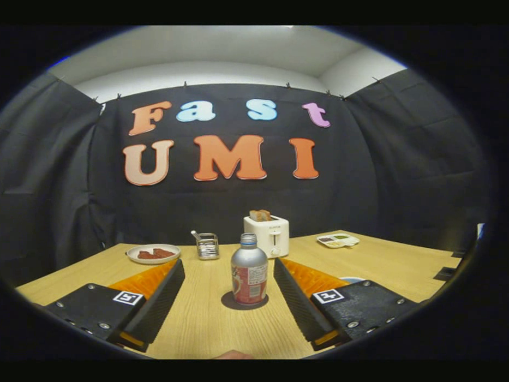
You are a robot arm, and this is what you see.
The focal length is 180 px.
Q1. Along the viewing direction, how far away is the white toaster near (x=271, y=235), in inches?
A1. 22.1 inches

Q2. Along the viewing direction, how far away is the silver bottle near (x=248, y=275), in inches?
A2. 11.3 inches

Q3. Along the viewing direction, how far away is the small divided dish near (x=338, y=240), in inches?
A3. 26.3 inches

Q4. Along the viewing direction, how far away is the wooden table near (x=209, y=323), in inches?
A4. 8.6 inches

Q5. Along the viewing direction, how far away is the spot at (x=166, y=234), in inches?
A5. 32.4 inches

